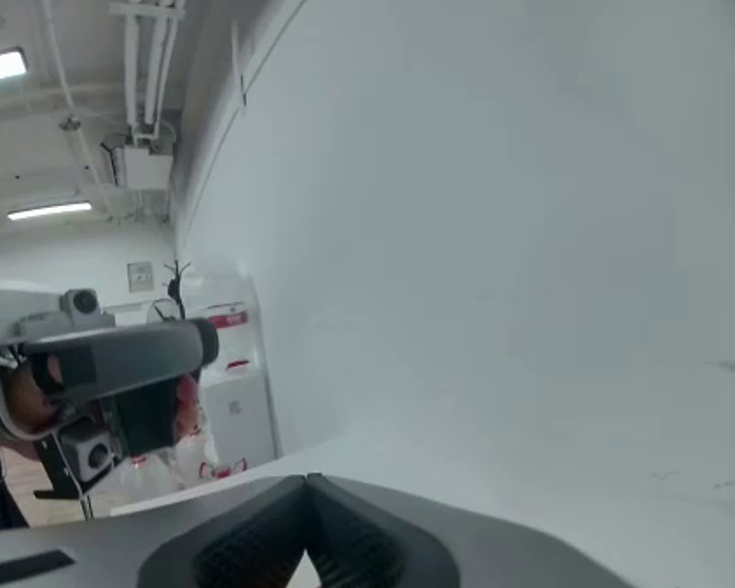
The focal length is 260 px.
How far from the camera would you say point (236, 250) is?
123.9cm

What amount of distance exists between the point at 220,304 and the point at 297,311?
0.402m

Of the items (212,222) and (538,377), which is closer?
(538,377)

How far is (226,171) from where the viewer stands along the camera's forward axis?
1.308 m

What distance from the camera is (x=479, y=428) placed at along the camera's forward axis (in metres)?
0.397

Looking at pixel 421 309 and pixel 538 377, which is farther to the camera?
pixel 421 309

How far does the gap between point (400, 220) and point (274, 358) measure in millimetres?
728

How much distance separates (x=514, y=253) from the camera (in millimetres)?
378

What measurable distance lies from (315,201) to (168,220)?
4.842 metres

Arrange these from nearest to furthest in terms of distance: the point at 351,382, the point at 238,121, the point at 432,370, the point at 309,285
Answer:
the point at 432,370 < the point at 351,382 < the point at 309,285 < the point at 238,121

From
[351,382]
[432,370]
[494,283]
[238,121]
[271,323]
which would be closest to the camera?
[494,283]

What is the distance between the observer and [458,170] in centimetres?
43.2

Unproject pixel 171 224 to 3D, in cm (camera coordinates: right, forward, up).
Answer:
(-341.0, 396.0, 143.2)

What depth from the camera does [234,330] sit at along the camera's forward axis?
994mm

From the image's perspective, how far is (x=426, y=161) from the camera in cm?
46.9

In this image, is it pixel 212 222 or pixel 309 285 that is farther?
pixel 212 222

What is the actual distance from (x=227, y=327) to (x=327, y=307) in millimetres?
544

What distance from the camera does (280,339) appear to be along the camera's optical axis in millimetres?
915

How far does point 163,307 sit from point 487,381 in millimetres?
4353

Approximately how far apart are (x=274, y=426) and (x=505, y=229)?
1.097 metres

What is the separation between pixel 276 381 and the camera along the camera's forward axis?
3.155 feet

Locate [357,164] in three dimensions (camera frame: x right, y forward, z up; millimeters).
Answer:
(-15, 589, 290)

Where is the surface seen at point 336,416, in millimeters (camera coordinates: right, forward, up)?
(-78, 680, -338)
